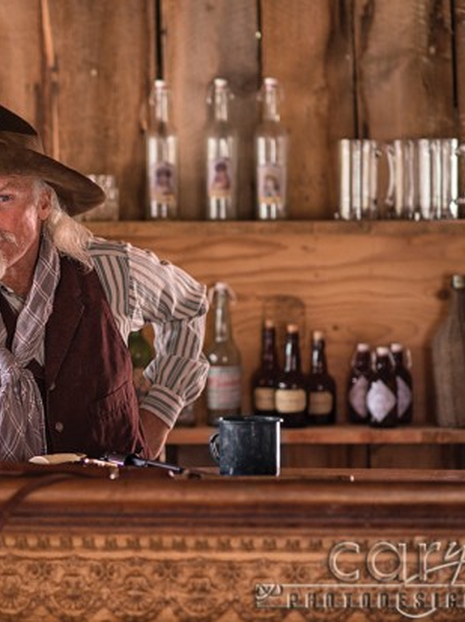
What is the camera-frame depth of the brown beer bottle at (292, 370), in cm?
389.1
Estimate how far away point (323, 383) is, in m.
3.93
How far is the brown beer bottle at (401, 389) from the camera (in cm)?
388.1
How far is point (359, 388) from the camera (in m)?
3.90
